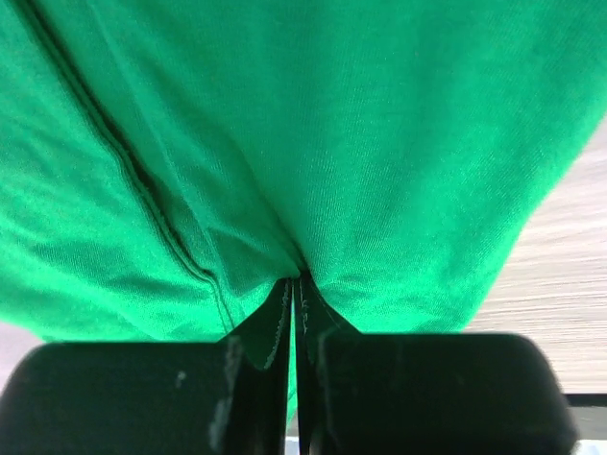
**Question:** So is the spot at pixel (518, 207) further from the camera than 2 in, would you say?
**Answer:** yes

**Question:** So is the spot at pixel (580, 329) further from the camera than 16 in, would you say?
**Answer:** no

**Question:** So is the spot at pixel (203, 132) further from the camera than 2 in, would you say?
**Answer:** yes

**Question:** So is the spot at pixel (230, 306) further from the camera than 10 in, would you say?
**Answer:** no

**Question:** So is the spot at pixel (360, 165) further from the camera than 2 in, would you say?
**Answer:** yes

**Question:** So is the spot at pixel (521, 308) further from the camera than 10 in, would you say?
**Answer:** no

